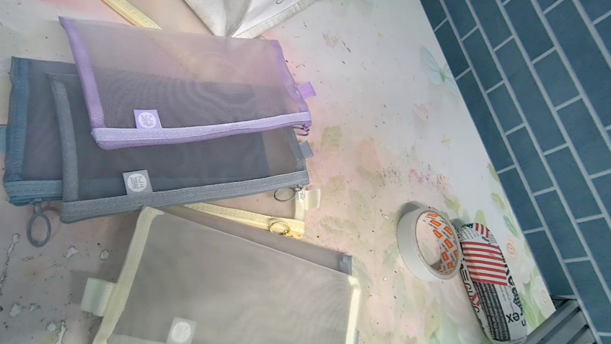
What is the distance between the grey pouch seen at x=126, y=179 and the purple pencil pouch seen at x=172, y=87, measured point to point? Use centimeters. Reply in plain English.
The grey pouch seen at x=126, y=179 and the purple pencil pouch seen at x=172, y=87 are 10.2 cm apart.
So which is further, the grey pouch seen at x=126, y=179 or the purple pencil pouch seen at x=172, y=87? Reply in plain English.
For the grey pouch seen at x=126, y=179 versus the purple pencil pouch seen at x=172, y=87, the deeper object is the purple pencil pouch.
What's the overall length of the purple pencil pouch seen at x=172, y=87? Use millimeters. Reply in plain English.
At full length, the purple pencil pouch seen at x=172, y=87 measures close to 223 mm.
